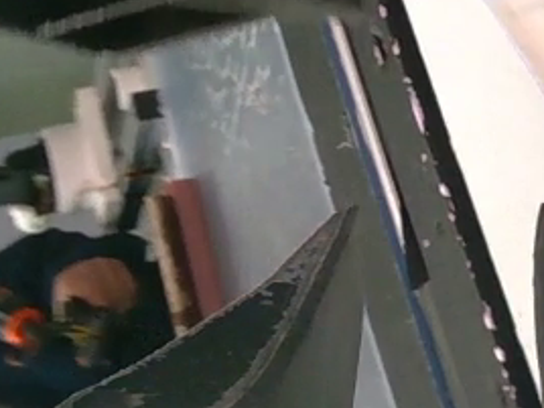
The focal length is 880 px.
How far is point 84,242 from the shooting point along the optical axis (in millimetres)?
1164

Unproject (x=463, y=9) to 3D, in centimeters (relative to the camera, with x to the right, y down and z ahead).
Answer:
(6.8, -6.9, 30.2)

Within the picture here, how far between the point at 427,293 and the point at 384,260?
3.9cm

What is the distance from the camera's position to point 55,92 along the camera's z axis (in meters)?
2.19

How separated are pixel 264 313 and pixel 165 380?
18mm

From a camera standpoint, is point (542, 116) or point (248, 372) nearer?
point (248, 372)

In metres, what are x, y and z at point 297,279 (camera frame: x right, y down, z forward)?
(0.004, 0.009, 0.113)

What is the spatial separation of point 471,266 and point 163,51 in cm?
52.3

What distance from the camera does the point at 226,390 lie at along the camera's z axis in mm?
81

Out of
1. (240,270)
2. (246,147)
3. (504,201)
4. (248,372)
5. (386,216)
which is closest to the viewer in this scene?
(248,372)

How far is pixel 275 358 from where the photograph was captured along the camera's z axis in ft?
0.29

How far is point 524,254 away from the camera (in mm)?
300

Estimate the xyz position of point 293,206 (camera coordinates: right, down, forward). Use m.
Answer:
(0.014, 0.001, 0.534)

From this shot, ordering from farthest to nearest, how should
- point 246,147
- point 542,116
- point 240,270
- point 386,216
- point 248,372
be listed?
1. point 240,270
2. point 246,147
3. point 386,216
4. point 542,116
5. point 248,372

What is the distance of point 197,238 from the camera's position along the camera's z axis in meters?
0.78

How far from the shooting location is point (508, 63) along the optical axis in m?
0.28

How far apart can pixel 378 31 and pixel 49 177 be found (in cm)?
82.9

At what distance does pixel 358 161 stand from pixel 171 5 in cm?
21.7

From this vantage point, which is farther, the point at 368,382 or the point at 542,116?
the point at 368,382

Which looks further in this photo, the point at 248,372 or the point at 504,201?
the point at 504,201

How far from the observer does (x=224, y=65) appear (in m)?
0.62

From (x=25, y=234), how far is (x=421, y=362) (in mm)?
880

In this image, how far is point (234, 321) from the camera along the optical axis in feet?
0.33
